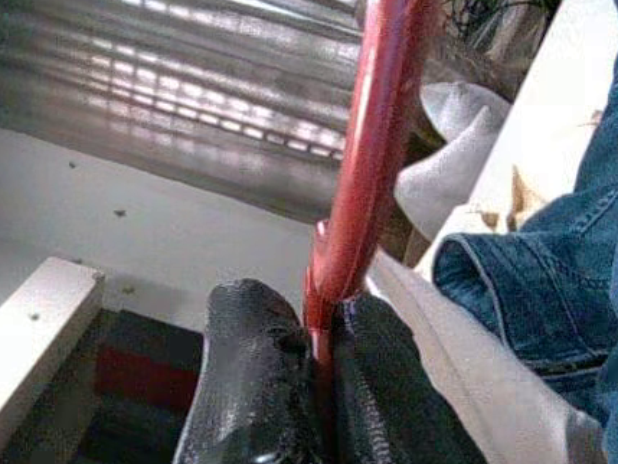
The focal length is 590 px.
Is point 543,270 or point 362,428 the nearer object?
point 362,428

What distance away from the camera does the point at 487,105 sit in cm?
118.3

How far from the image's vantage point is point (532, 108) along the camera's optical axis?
0.582 meters

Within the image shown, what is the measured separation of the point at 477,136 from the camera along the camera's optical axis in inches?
44.87

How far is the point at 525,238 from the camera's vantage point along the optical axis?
1.085 feet

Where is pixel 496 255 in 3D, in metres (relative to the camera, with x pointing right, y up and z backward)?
(0.101, -0.013, -0.327)

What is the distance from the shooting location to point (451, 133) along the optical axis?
1314 mm

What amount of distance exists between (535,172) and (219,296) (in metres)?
0.407

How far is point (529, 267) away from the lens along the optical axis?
12.38 inches

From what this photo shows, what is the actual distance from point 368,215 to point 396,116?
0.012 metres

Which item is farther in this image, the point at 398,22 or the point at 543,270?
the point at 543,270

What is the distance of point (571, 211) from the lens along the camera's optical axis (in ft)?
1.082

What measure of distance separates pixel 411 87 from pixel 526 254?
28.0cm

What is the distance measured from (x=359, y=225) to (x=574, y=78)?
49.3cm

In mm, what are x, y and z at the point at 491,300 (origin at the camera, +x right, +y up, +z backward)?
(95, -36, -313)

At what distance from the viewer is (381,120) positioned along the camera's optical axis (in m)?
0.063

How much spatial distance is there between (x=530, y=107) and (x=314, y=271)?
565 mm

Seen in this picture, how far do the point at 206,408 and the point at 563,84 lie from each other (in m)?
0.525

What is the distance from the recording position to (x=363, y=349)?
73 mm

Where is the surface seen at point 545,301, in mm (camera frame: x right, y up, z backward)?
(116, -35, -299)
